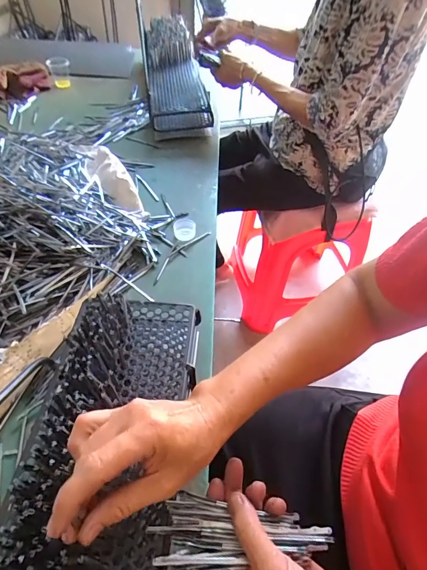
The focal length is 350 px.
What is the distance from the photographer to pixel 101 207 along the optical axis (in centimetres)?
65.7

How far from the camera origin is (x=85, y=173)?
738mm

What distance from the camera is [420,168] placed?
95.6cm

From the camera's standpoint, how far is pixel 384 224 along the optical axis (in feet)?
3.388

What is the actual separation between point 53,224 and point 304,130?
610 mm

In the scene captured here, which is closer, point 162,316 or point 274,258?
point 162,316

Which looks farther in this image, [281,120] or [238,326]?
[238,326]

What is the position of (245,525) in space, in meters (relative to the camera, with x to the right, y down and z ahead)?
(0.025, 0.184, 0.267)

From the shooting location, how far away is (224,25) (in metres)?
0.897

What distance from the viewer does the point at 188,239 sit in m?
0.648

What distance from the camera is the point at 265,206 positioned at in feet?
3.072

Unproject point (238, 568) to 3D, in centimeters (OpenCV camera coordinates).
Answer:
(1.9, 21.2, 26.2)

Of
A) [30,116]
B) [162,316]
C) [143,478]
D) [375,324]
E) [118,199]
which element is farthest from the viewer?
[30,116]

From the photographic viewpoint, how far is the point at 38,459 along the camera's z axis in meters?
0.291

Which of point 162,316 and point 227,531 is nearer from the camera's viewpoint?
point 227,531

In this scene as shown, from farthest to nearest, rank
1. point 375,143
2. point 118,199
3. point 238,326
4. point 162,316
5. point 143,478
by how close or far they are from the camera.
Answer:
1. point 238,326
2. point 375,143
3. point 118,199
4. point 162,316
5. point 143,478

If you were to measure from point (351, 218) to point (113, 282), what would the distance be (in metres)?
0.691

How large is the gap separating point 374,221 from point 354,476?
0.805 metres

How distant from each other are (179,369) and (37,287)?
275 mm

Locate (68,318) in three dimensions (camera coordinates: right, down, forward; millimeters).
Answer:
(-202, 46, 487)

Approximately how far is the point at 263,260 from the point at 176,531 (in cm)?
85.5

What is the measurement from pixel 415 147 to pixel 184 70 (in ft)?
2.236

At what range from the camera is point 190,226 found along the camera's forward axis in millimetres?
656
